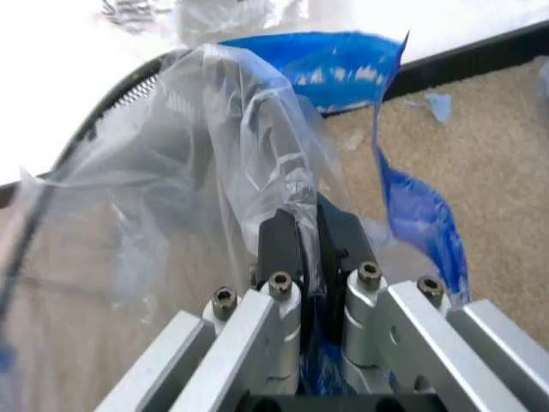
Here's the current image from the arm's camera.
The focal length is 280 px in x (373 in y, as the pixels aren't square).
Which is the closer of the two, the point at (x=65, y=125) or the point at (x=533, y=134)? The point at (x=533, y=134)
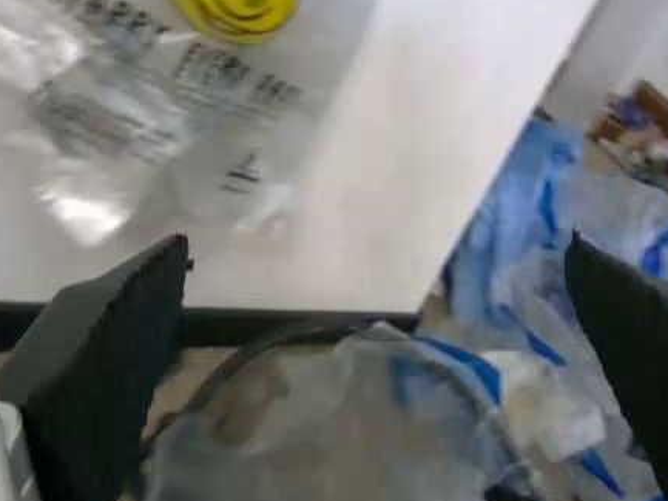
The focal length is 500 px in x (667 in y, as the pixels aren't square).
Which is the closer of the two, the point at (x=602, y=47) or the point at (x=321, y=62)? The point at (x=321, y=62)
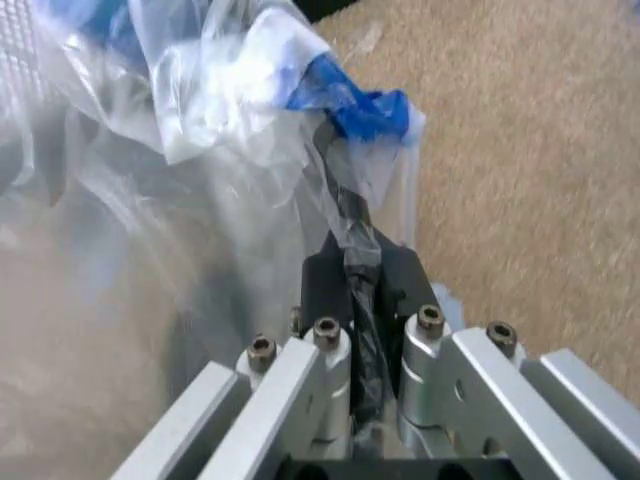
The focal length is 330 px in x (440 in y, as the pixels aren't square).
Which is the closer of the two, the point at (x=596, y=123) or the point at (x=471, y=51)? The point at (x=596, y=123)
